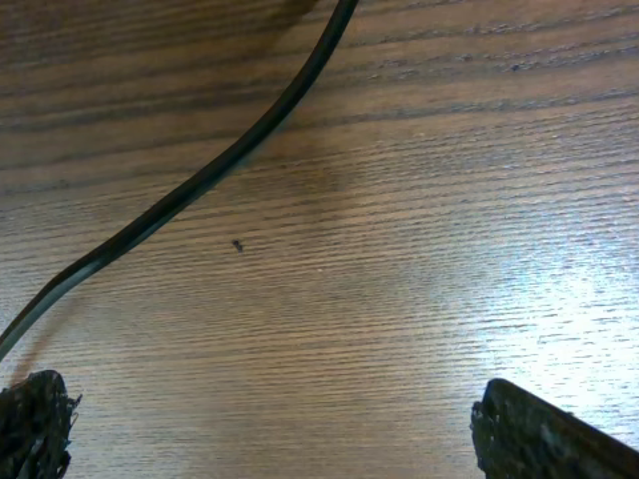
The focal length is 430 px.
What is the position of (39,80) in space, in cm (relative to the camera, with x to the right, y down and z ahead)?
(-8.6, -4.9, 12.4)

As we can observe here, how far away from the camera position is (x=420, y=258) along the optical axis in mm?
144

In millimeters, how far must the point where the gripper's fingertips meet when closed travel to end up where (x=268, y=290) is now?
57

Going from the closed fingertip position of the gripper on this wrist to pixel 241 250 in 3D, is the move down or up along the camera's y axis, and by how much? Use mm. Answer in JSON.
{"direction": "up", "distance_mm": 31}

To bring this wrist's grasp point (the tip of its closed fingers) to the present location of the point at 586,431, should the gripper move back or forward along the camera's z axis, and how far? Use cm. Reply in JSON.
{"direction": "back", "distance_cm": 2.2}

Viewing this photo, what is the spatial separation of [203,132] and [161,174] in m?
0.020

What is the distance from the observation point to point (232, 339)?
15.5 cm

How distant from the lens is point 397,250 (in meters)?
0.143

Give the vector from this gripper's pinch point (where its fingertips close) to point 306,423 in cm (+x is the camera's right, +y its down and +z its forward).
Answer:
(0.4, 3.7, 7.4)

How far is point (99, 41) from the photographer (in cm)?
12.0

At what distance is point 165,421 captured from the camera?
169mm

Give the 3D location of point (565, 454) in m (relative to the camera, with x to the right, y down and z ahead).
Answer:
(0.038, 0.034, 0.071)

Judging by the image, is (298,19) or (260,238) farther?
(260,238)

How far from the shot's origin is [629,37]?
12.2 centimetres

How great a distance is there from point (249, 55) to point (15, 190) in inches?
3.59

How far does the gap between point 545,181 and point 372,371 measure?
0.278ft

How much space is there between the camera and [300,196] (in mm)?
137

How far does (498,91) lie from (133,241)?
0.400 feet

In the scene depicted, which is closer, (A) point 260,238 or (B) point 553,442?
(B) point 553,442

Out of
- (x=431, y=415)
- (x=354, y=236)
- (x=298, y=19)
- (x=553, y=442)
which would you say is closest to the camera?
(x=553, y=442)

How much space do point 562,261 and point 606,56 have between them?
6.0 centimetres

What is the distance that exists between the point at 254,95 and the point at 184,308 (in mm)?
77

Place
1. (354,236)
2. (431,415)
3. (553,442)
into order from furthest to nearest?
(431,415)
(354,236)
(553,442)

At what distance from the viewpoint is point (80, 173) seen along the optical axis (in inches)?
5.27

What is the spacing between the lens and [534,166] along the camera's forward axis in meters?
0.134

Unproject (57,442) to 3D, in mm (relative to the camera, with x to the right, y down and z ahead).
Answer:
(-56, 43, 86)

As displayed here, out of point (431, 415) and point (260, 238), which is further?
point (431, 415)
